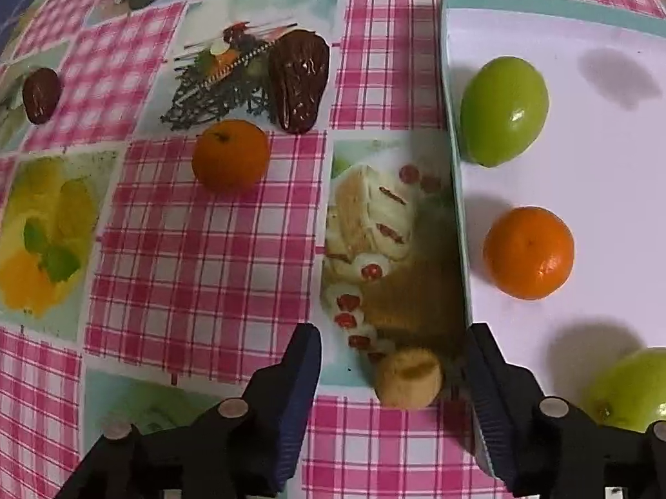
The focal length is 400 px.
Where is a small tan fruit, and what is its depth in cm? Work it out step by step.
Location: (408, 378)
Edge pixels: (374, 378), (443, 378)
Apparent span = 443 - 374 = 69 px
Actual span ≈ 2.5 cm
Depth = focal length × actual span / apparent span = 400 × 2.5 / 69 = 14.5 cm
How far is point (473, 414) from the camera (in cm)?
14.6
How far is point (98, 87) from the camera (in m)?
0.211
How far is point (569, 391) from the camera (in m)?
0.145
